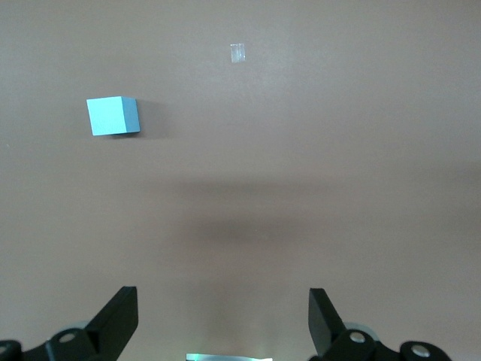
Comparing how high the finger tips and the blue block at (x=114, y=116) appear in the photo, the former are lower.
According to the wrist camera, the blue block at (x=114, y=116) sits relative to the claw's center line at 14.6 cm up.
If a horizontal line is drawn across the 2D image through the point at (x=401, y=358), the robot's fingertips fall above it.
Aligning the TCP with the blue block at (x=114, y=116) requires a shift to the left.
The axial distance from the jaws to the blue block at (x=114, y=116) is 33.4 cm.
